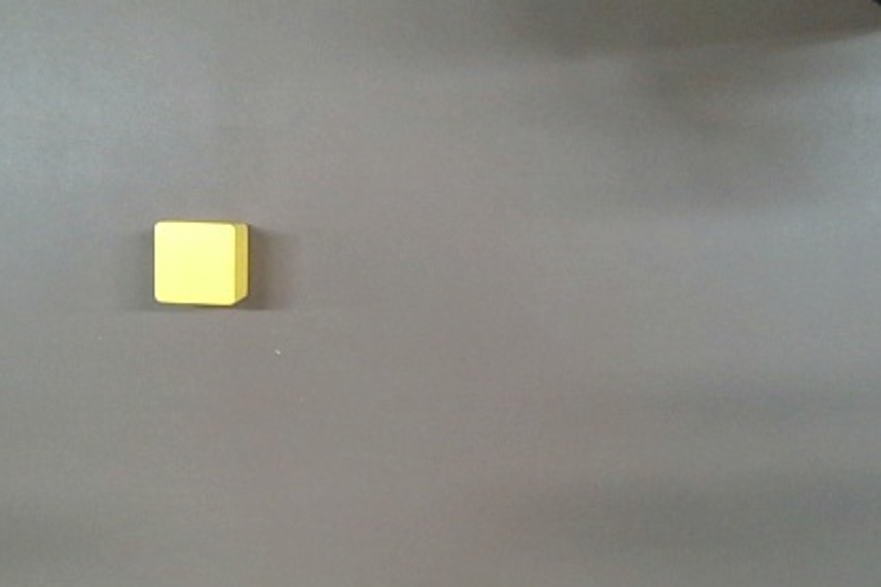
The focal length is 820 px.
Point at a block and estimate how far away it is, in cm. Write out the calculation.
Location: (200, 261)
Edges: (153, 263), (250, 263)
Size in pixels = 250 - 153 = 97 px
True size ≈ 6.1 cm
Depth = focal length · true size / size in pixels = 820 · 6.1 / 97 = 51.6 cm
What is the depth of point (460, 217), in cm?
53.9
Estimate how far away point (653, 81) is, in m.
0.519
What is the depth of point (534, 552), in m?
0.576
